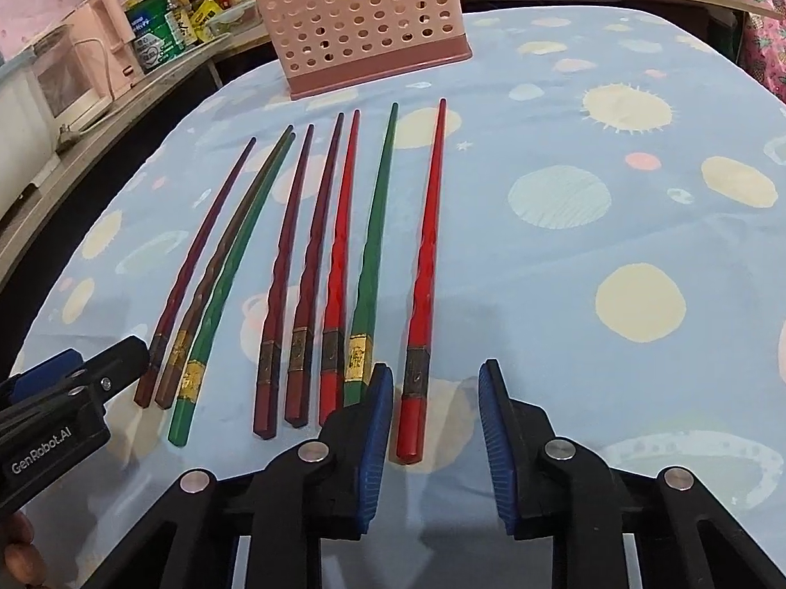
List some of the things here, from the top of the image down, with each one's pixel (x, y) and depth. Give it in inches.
green chopstick: [360, 343], 5.6 in
red chopstick: [332, 368], 5.5 in
green chopstick: [191, 381], 5.8 in
red chopstick: [297, 392], 5.3 in
red chopstick: [143, 393], 5.9 in
red chopstick: [266, 403], 5.3 in
red chopstick: [411, 432], 4.7 in

